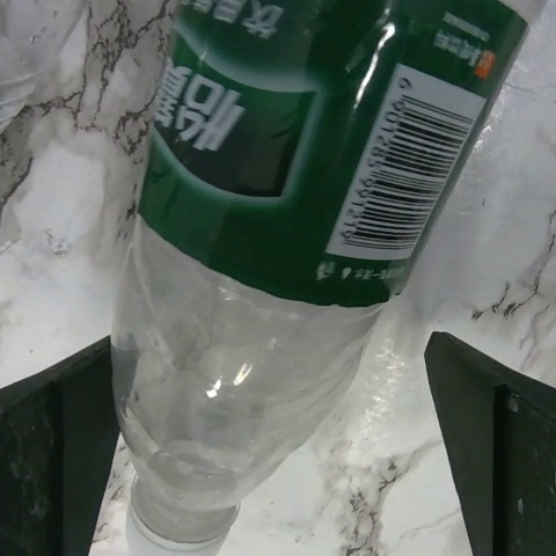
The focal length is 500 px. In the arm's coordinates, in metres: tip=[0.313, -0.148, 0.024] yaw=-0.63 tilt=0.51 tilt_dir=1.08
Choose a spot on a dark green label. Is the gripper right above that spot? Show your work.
Dark green label: at (326, 95)
Where the gripper would land: (277, 343)
Gap right in the picture ~ 0.014 m
Gap up in the picture ~ 0.069 m
Picture right, in the arm's axes = (cos(yaw), sin(yaw)) = (cos(-0.63), sin(-0.63)) = (0.808, -0.589)
Picture up, in the arm's axes = (-sin(yaw), cos(yaw)) = (0.589, 0.808)
Move = gap right * picture right + gap up * picture up = 0.014 * (0.808, -0.589) + 0.069 * (0.589, 0.808) = (0.052, 0.048) m
Goal = tip + move = (0.313, -0.148) + (0.052, 0.048) = (0.365, -0.100) m
Length of the move = sqrt(0.052**2 + 0.048**2) = 0.071 m
Lined up (within 0.02 m)? 0.071 >= 0.02, so no
